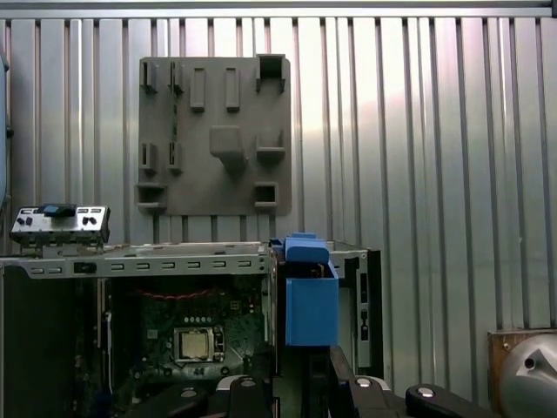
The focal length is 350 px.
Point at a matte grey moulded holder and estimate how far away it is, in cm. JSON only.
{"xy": [215, 137], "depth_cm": 33.0}
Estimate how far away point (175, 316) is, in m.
0.447
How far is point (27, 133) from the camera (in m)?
0.464
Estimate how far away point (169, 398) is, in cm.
9.9
